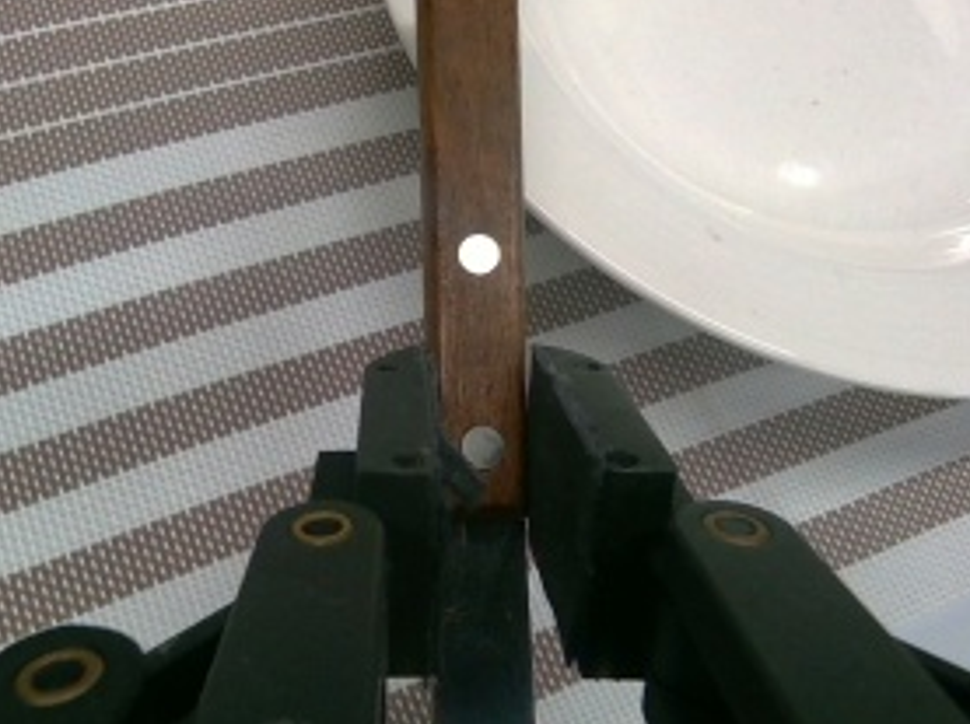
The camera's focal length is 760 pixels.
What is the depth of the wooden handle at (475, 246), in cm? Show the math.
Real size: about 1.2 cm
Endpoints: (430, 247), (521, 245)
Size in the image = sqrt((521 - 430)^2 + (247 - 245)^2) = 91 px
Distance = focal length * real size / size in the image = 760 * 1.2 / 91 = 10.0 cm
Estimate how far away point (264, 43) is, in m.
0.180
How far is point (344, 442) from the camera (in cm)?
15.3
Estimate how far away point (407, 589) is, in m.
0.078
